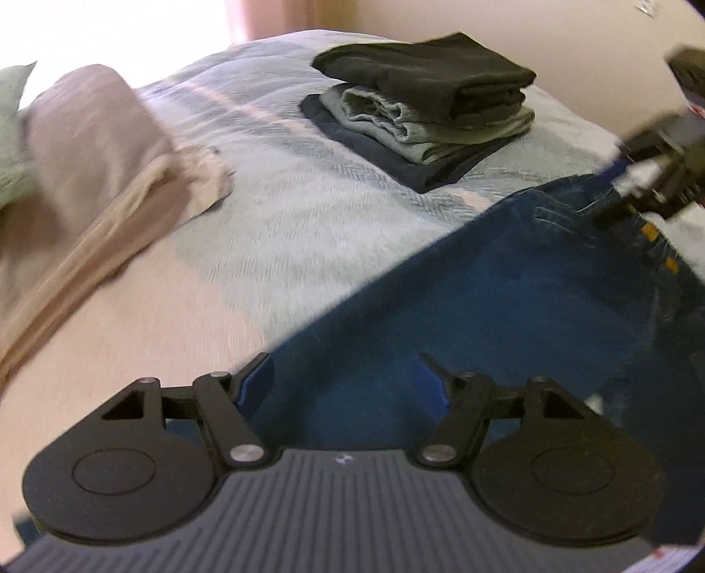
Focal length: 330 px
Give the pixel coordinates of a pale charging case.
I'd need a view that shows the pale charging case, and this one doesn't.
